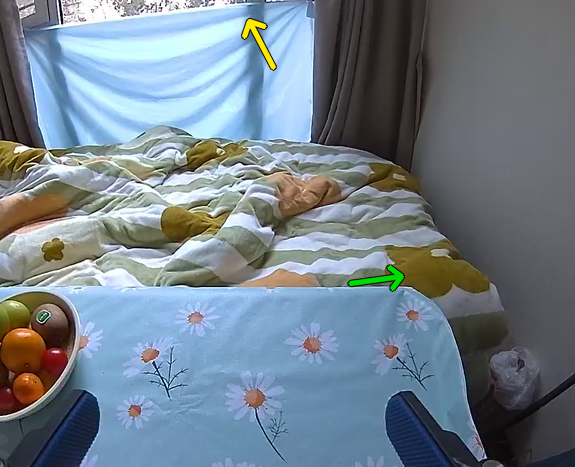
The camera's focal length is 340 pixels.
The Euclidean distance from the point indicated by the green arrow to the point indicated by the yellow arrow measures 124.0 centimeters.
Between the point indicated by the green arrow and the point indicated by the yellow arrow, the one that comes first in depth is the point indicated by the green arrow.
